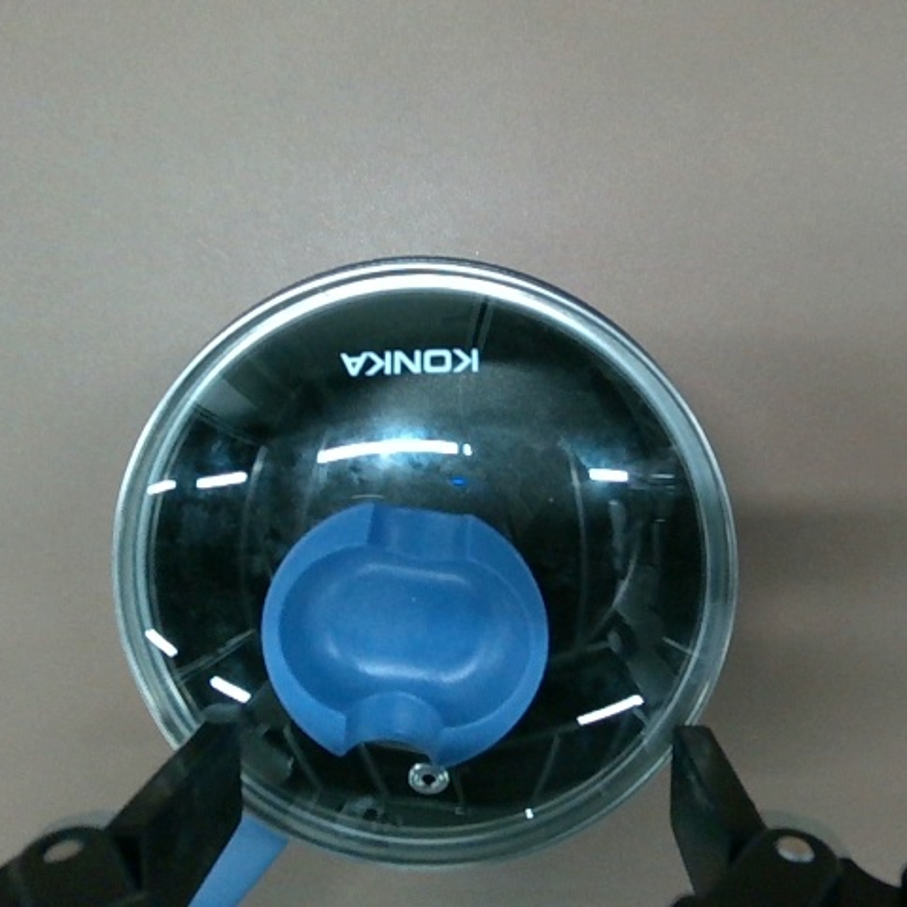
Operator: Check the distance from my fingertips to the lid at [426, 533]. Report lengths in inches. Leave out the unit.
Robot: 1.8
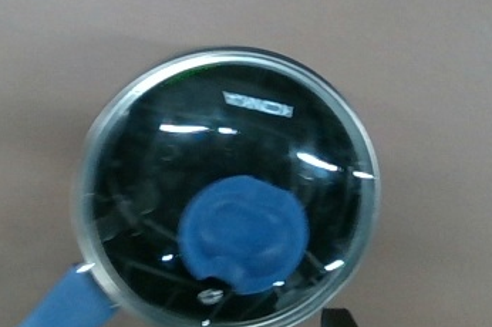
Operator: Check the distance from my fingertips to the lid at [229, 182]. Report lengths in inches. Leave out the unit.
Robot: 4.2
